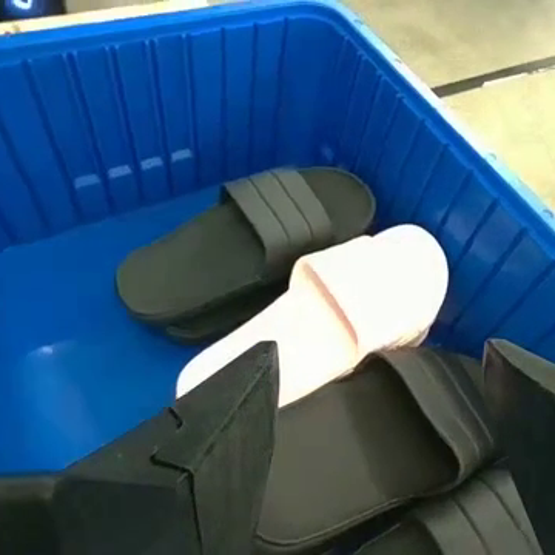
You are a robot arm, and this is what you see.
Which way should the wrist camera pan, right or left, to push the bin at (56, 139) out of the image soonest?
Right.
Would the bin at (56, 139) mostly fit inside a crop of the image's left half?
Yes.
